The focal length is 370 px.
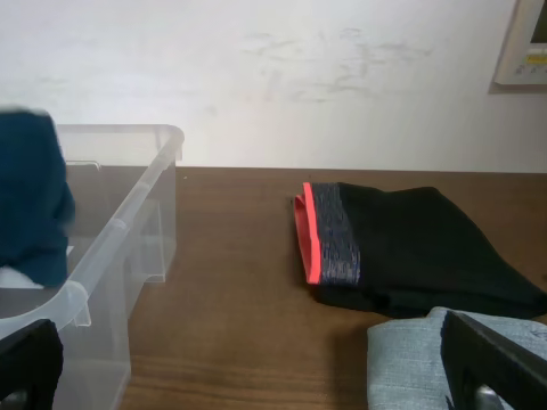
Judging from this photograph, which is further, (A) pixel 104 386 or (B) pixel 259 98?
(B) pixel 259 98

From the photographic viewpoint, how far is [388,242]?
39.5cm

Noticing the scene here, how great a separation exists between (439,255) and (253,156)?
0.34 meters

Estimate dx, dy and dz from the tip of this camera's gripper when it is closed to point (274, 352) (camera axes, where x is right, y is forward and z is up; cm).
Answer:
(1.0, 21.0, -8.7)

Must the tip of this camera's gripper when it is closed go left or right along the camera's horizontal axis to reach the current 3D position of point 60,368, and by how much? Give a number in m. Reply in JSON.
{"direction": "left", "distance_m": 0.041}

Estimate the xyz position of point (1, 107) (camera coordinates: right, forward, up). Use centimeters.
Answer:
(-45.3, 56.9, 16.3)

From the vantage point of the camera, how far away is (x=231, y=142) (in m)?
0.61

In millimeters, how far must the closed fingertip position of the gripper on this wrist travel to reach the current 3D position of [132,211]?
160

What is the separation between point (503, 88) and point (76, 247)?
63.2 centimetres

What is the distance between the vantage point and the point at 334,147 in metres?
0.62

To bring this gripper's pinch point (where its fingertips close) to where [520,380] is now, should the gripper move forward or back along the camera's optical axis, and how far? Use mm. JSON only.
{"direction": "back", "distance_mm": 25}

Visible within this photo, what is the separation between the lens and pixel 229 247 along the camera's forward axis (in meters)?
0.43

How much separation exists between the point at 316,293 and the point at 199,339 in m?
0.12

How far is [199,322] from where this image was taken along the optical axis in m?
0.33

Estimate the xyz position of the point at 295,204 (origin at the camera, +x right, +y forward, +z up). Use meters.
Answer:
(0.027, 0.477, 0.001)

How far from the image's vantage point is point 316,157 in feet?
2.06

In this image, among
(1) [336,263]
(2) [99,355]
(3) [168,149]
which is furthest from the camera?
(1) [336,263]

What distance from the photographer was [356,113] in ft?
1.95

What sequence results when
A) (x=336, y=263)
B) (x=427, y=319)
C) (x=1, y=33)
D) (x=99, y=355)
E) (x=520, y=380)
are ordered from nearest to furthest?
(x=520, y=380) → (x=99, y=355) → (x=427, y=319) → (x=336, y=263) → (x=1, y=33)

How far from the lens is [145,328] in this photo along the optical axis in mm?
315

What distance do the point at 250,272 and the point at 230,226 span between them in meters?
0.10

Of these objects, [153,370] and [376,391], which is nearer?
[376,391]

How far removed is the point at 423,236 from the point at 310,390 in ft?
0.73

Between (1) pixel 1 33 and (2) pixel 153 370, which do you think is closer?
(2) pixel 153 370

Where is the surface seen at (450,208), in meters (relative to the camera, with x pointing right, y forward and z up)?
(0.222, 0.490, -0.005)

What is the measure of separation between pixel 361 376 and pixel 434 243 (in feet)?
0.59

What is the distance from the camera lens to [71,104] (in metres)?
0.57
